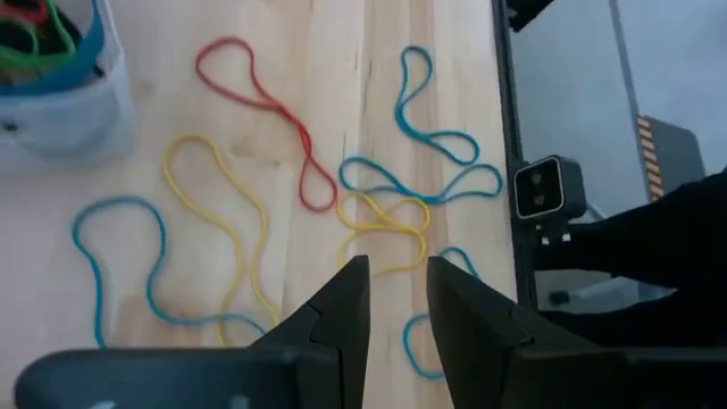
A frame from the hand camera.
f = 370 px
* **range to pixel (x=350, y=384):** 6.7 centimetres.
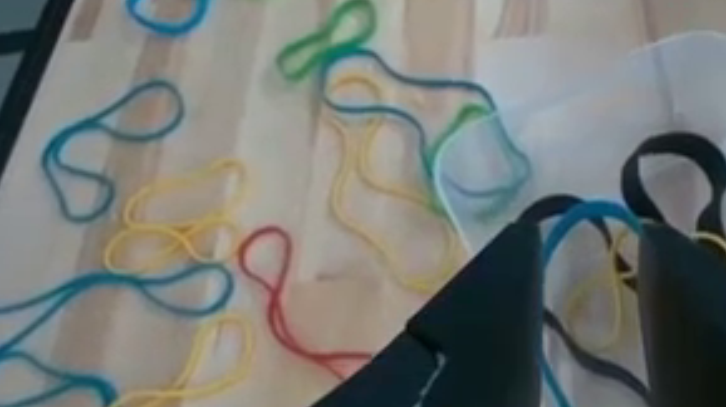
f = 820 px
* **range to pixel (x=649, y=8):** 43.3 centimetres.
